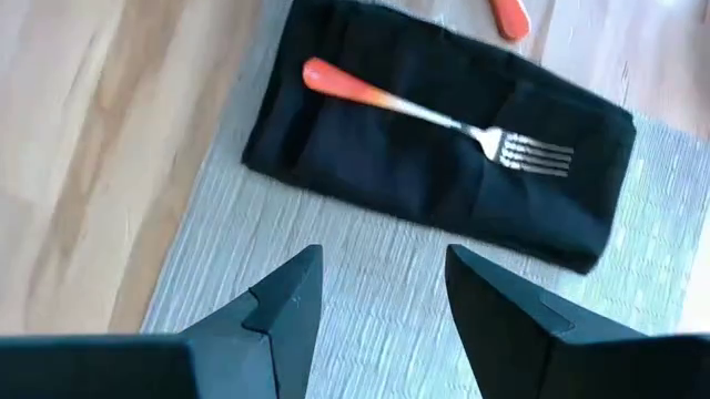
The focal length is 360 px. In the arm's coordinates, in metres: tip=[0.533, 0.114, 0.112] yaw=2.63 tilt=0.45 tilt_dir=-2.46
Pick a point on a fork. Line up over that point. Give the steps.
Fork: at (445, 118)
Spot straight below the gripper: (339, 240)
Gap right in the image ≈ 0.064 m
Gap up in the image ≈ 0.076 m
Image right, in the arm's axes = (cos(yaw), sin(yaw)) = (cos(2.63), sin(2.63)) = (-0.872, 0.490)
Image up, in the arm's axes = (-sin(yaw), cos(yaw)) = (-0.490, -0.872)
Move = gap right · image right + gap up · image up = 0.064 · (-0.872, 0.490) + 0.076 · (-0.490, -0.872) = (-0.093, -0.035) m
New position = tip + move = (0.533, 0.114) + (-0.093, -0.035) = (0.440, 0.079) m
Distance to move = √((-0.093)² + (-0.035)²) = 0.099 m
Lined up before the move (within 0.02 m)? 0.099 ≥ 0.02, so no
